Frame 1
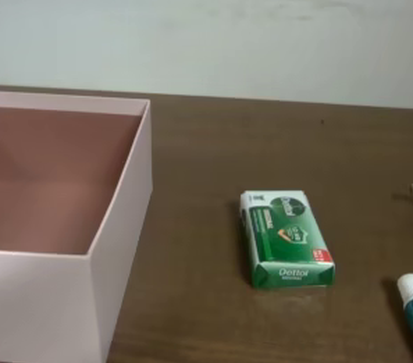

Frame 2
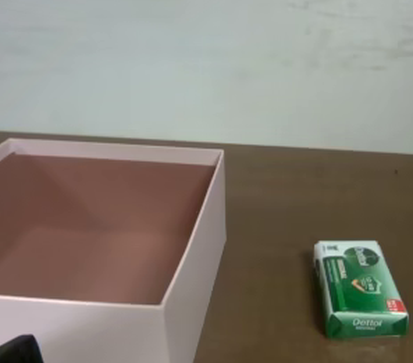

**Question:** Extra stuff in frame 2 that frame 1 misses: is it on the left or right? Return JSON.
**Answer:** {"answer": "left"}

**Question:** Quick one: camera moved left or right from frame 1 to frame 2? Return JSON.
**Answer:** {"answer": "left"}

